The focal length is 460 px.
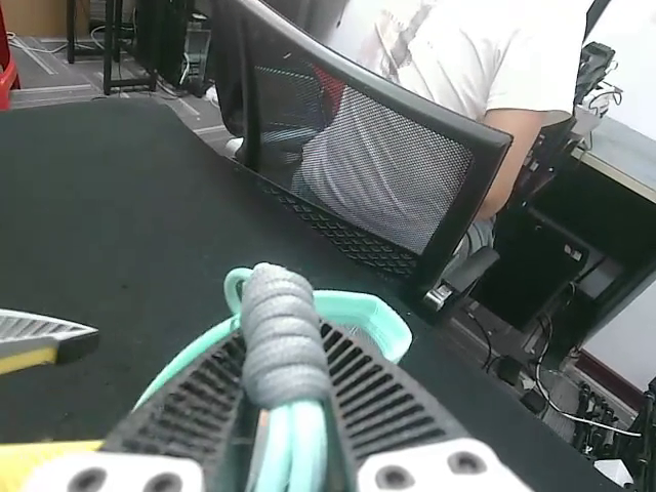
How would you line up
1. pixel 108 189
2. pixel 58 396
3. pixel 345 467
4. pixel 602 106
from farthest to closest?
pixel 602 106 > pixel 108 189 > pixel 58 396 > pixel 345 467

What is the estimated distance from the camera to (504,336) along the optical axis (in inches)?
64.35

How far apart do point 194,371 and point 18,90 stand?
206.2 centimetres

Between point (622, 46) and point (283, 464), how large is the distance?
5.318 feet

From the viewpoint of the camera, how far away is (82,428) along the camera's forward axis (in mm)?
332

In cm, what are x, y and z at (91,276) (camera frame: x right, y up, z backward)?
(-21.2, -3.3, -42.9)

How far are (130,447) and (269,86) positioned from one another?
69.6cm

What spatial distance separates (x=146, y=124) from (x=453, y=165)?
41.8 centimetres

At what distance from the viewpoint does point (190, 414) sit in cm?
8.5

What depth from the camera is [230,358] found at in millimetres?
101

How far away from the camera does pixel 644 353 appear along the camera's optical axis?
1.513m

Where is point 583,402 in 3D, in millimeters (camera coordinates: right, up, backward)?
(860, -534, -1531)

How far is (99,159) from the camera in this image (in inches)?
21.88

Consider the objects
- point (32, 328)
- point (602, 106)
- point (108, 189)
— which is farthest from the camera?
point (602, 106)

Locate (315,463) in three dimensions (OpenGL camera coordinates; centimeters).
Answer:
(-0.1, -4.2, -8.8)

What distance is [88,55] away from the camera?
208.2cm

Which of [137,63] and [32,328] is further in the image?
[137,63]

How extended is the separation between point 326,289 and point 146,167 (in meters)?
0.270

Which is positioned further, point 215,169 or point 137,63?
point 137,63

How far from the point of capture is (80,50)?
81.60 inches

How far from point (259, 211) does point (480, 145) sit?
28.0 centimetres

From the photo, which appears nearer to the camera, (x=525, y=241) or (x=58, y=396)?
(x=58, y=396)

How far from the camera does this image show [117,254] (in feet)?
1.501
